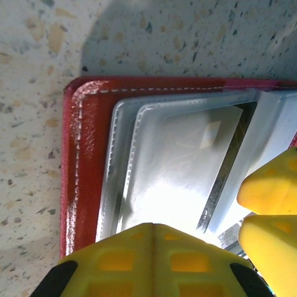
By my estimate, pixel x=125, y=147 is 7.3 centimetres from the camera.
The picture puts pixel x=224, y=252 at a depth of 6.7 centimetres.
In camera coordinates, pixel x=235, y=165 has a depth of 12.3 centimetres.
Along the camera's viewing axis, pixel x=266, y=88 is 10.8 centimetres out.
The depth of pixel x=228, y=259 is 6.3 centimetres.
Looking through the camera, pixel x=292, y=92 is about 11.8 centimetres away.
